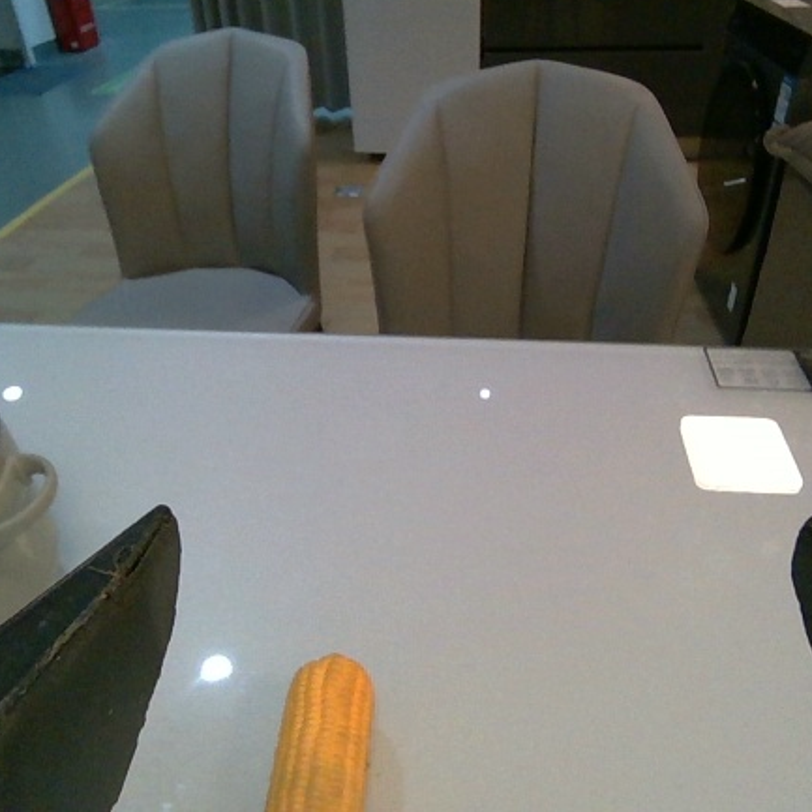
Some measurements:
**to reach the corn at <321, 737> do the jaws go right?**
Nope.

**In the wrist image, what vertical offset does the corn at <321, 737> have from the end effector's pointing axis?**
Down: 27.8 centimetres.

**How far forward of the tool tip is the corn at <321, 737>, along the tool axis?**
15.5 centimetres.

